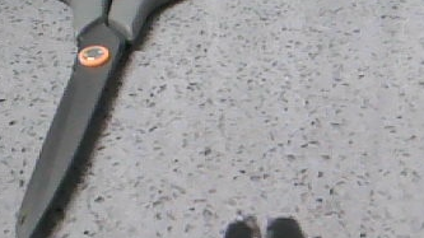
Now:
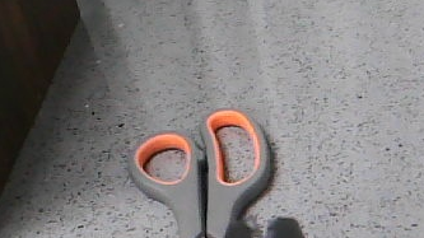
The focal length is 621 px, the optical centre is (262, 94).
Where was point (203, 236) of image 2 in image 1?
[103, 21]
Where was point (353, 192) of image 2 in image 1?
[289, 2]
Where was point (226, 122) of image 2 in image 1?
out of view
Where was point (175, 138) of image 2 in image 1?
out of view
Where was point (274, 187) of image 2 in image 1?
out of view
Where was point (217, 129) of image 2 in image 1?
out of view
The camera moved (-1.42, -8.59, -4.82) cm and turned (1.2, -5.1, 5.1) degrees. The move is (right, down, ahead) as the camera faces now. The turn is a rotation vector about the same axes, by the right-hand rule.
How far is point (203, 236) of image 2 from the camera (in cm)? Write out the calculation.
In image 1: (103, 21)
Lens distortion: small
Corrected for the turn = (103, 21) rotated by (-1.2, 5.1, -5.1) degrees = (156, 47)
Disparity in y = 47 - 236 = -189 px
Pixels from centre = 47 - 94 = -47 px
Depth = (focal length * move down - pixels from centre * move ahead) / disparity = (621 * (-8.59) - (-47) * (-4.82)) / (-189) = (-5334.39 - 226.54) / (-189) = -5560.93 / (-189) = 29.4 cm
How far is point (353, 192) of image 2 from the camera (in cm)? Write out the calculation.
In image 1: (289, 2)
Lens distortion: small
Corrected for the turn = (289, 2) rotated by (-1.2, 5.1, -5.1) degrees = (337, 10)
Disparity in y = 10 - 192 = -182 px
Pixels from centre = 10 - 94 = -84 px
Depth = (focal length * move down - pixels from centre * move ahead) / disparity = (621 * (-8.59) - (-84) * (-4.82)) / (-182) = (-5334.39 - 404.88) / (-182) = -5739.27 / (-182) = 31.5 cm
